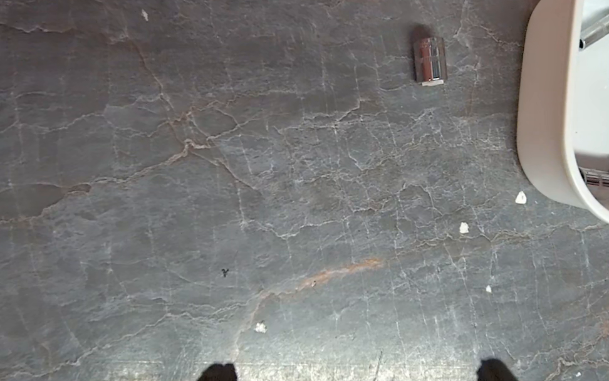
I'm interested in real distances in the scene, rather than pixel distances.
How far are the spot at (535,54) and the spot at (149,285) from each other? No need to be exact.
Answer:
27cm
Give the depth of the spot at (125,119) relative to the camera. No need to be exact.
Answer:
25cm
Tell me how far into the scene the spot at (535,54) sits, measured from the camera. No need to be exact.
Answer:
25cm
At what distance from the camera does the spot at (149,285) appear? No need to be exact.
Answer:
26cm
